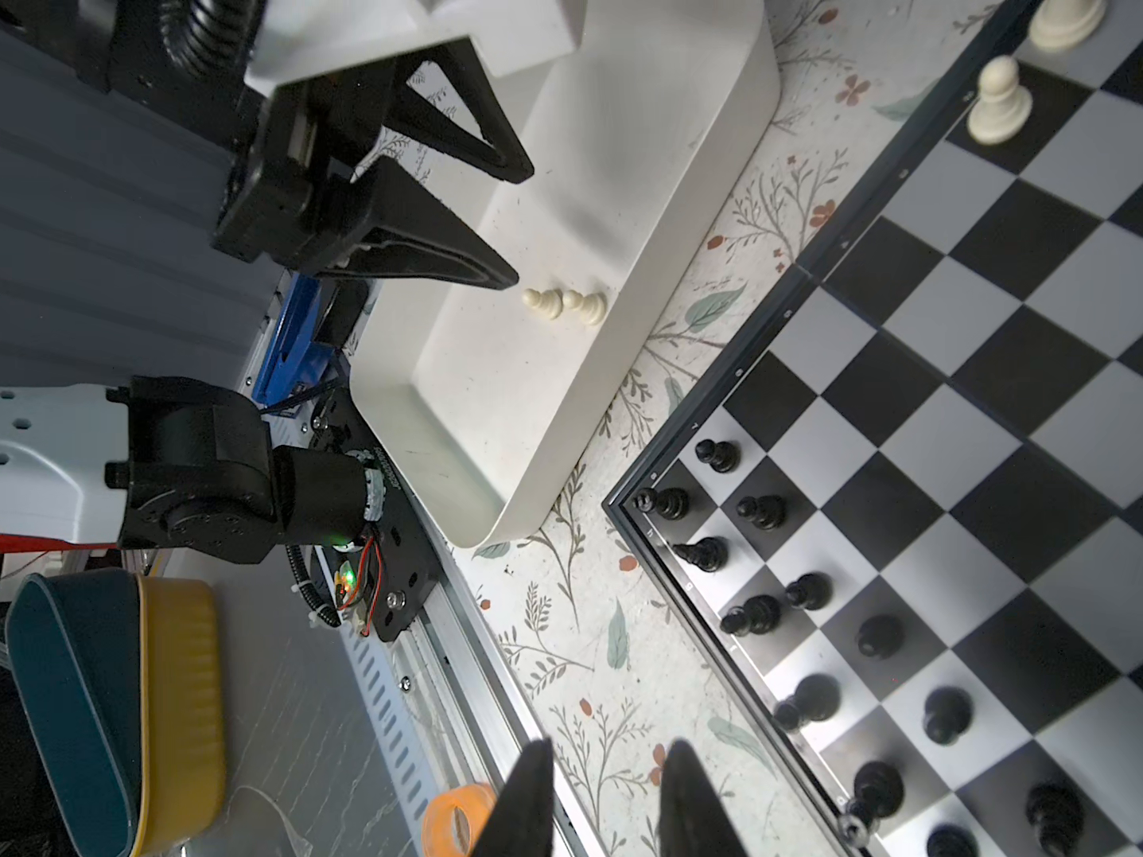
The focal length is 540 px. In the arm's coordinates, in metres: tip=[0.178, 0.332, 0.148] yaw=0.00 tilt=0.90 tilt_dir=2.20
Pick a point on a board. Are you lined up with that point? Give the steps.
Board: at (1078, 455)
Spot straight below the gripper: (790, 687)
Gap right in the picture ≈ 0.082 m
Gap up in the picture ≈ 0.063 m
Picture right, in the arm's axes = (cos(yaw), sin(yaw)) = (cos(0.00), sin(0.00)) = (1.000, 0.000)
Picture up, in the arm's axes = (-sin(yaw), cos(yaw)) = (0.000, 1.000)
Move = gap right × picture right + gap up × picture up = 0.082 × (1.000, 0.000) + 0.063 × (0.000, 1.000) = (0.082, 0.063) m
Goal = tip + move = (0.178, 0.332) + (0.082, 0.063) = (0.260, 0.395) m
Length of the move = √(0.082² + 0.063²) = 0.103 m
Lined up (within 0.02 m)? 0.103 ≥ 0.02, so no
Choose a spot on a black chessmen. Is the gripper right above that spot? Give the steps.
Black chessmen: at (701, 555)
Spot straight below the gripper: (790, 687)
Gap right in the picture ≈ -0.027 m
Gap up in the picture ≈ 0.041 m
Picture right, in the arm's axes = (cos(yaw), sin(yaw)) = (cos(0.00), sin(0.00)) = (1.000, 0.000)
Picture up, in the arm's axes = (-sin(yaw), cos(yaw)) = (0.000, 1.000)
Move = gap right × picture right + gap up × picture up = -0.027 × (1.000, 0.000) + 0.041 × (0.000, 1.000) = (-0.027, 0.041) m
Goal = tip + move = (0.178, 0.332) + (-0.027, 0.041) = (0.151, 0.373) m
Length of the move = √((-0.027)² + 0.041²) = 0.049 m
Lined up (within 0.02 m)? 0.049 ≥ 0.02, so no
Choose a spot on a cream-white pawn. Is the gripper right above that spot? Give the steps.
Cream-white pawn: at (998, 114)
Spot straight below the gripper: (790, 687)
Gap right in the picture ≈ 0.077 m
Gap up in the picture ≈ 0.162 m
Picture right, in the arm's axes = (cos(yaw), sin(yaw)) = (cos(0.00), sin(0.00)) = (1.000, 0.000)
Picture up, in the arm's axes = (-sin(yaw), cos(yaw)) = (0.000, 1.000)
Move = gap right × picture right + gap up × picture up = 0.077 × (1.000, 0.000) + 0.162 × (0.000, 1.000) = (0.077, 0.162) m
Goal = tip + move = (0.178, 0.332) + (0.077, 0.162) = (0.255, 0.494) m
Length of the move = √(0.077² + 0.162²) = 0.179 m
Lined up (within 0.02 m)? 0.179 ≥ 0.02, so no
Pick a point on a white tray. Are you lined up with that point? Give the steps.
White tray: at (484, 386)
Spot straight below the gripper: (790, 687)
Gap right in the picture ≈ -0.190 m
Gap up in the picture ≈ 0.148 m
Picture right, in the arm's axes = (cos(yaw), sin(yaw)) = (cos(0.00), sin(0.00)) = (1.000, 0.000)
Picture up, in the arm's axes = (-sin(yaw), cos(yaw)) = (0.000, 1.000)
Move = gap right × picture right + gap up × picture up = -0.190 × (1.000, 0.000) + 0.148 × (0.000, 1.000) = (-0.190, 0.148) m
Goal = tip + move = (0.178, 0.332) + (-0.190, 0.148) = (-0.012, 0.480) m
Length of the move = √((-0.190)² + 0.148²) = 0.241 m
Lined up (within 0.02 m)? 0.241 ≥ 0.02, so no
